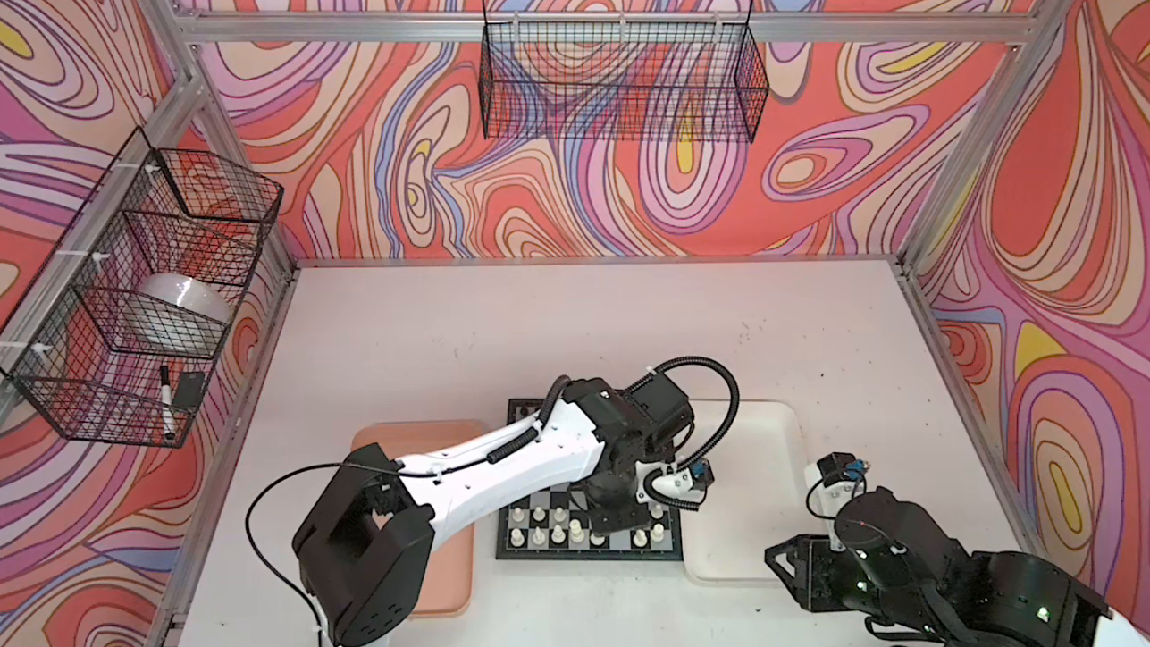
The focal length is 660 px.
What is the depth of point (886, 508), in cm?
53.1
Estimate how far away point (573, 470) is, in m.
0.58
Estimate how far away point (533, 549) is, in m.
0.87
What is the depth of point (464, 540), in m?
0.88
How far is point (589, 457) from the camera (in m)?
0.57
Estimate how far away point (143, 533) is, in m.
0.86
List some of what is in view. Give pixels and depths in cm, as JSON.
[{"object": "white roll in basket", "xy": [177, 312], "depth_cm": 71.1}]
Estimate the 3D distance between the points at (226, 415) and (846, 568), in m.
0.94
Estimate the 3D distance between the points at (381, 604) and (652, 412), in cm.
31.6
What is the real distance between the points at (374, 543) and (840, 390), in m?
0.84
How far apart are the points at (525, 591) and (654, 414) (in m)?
0.35
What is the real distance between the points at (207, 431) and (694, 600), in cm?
76.5
